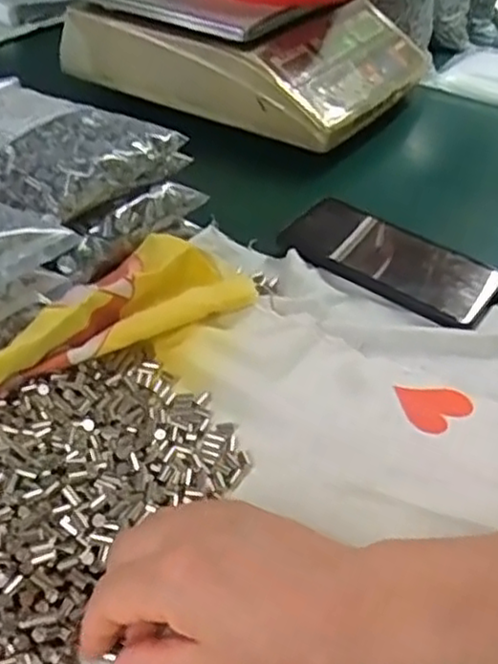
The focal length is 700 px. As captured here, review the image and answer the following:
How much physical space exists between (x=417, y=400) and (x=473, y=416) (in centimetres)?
3.4

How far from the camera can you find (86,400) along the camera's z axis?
40.5 centimetres

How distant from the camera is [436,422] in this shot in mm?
412

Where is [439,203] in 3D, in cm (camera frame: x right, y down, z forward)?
(18.4, -12.4, 67.5)

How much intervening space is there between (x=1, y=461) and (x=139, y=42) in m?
0.484

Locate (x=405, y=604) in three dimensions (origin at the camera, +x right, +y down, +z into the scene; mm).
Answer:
(59, 102, 257)

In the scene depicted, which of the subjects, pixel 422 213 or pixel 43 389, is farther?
pixel 422 213

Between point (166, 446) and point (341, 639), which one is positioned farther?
point (166, 446)

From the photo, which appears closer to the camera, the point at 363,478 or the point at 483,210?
the point at 363,478

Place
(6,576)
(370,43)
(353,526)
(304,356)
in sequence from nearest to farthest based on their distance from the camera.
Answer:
(6,576)
(353,526)
(304,356)
(370,43)

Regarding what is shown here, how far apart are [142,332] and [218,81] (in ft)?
1.075

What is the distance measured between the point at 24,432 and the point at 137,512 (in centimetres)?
7.8

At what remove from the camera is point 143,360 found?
449 millimetres

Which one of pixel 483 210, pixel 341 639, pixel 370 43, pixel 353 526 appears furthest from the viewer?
pixel 370 43

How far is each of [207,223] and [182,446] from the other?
0.217 m

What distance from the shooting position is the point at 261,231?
27.87 inches

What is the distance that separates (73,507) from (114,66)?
20.70 inches

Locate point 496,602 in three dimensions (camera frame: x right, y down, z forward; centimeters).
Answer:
(9.4, 10.3, 25.8)

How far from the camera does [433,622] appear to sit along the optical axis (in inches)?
10.07

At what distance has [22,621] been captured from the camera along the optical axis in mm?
297

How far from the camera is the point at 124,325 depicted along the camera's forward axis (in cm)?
43.4

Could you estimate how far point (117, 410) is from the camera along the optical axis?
399mm

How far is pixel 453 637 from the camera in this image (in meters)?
0.255
